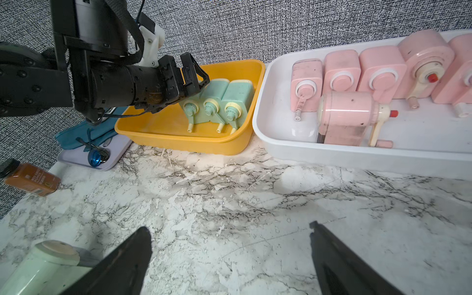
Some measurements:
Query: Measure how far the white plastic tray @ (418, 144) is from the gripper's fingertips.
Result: It measures 33.6cm.
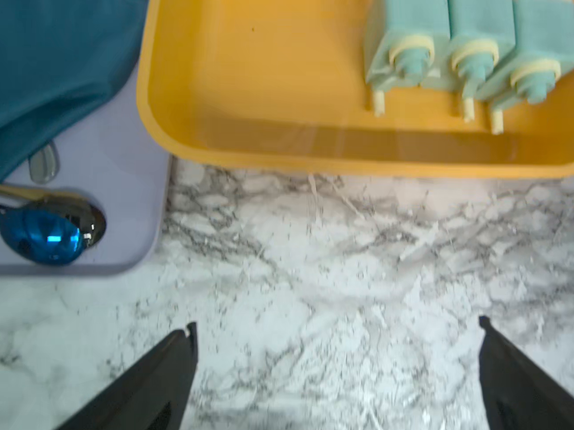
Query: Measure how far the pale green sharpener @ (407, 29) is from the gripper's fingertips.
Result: It measures 20.3cm.
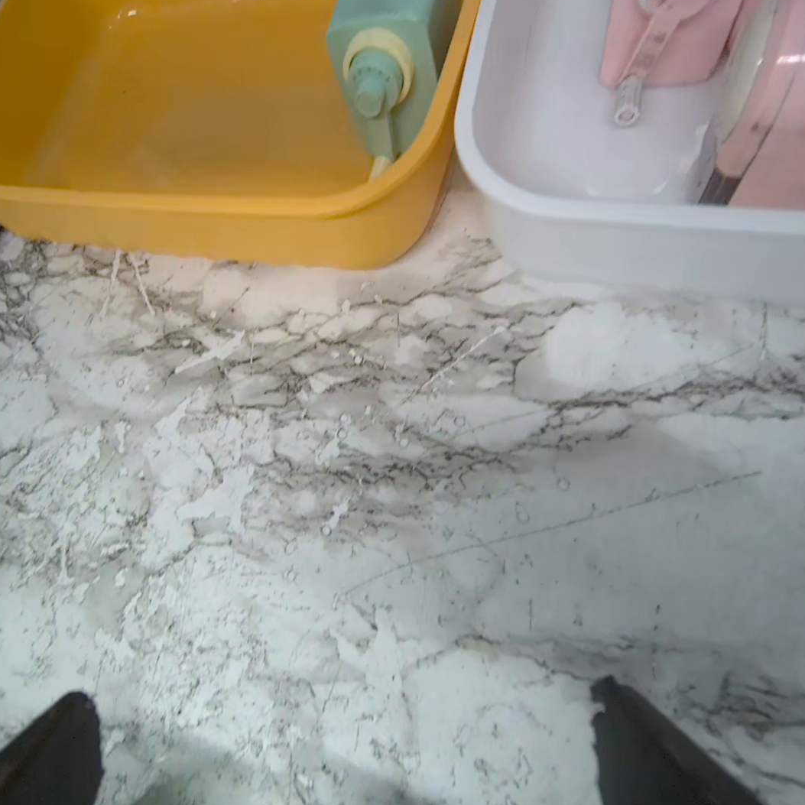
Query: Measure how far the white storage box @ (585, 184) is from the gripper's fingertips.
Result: It measures 28.5cm.
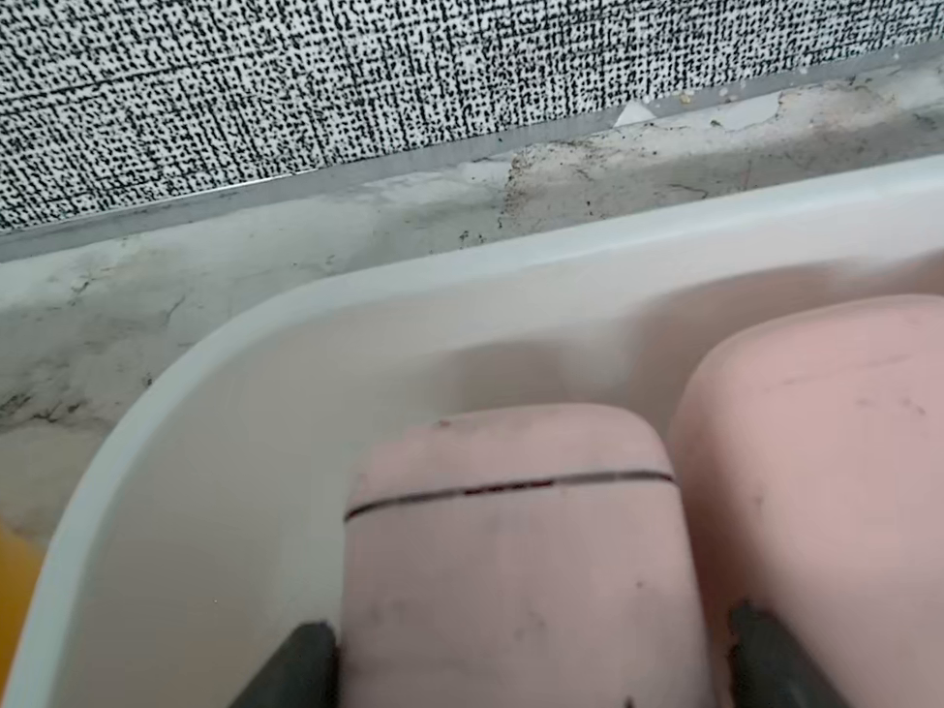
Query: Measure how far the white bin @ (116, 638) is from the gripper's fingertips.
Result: It measures 7.2cm.
